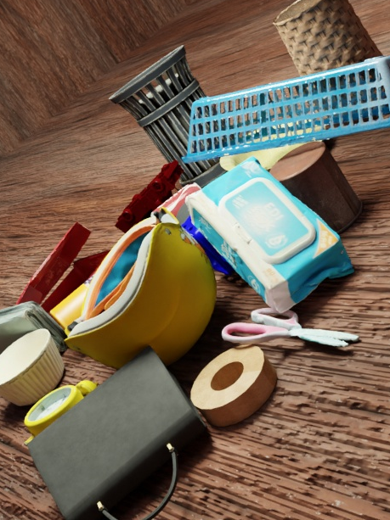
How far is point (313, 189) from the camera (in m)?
1.009
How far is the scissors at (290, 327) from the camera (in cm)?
87.1
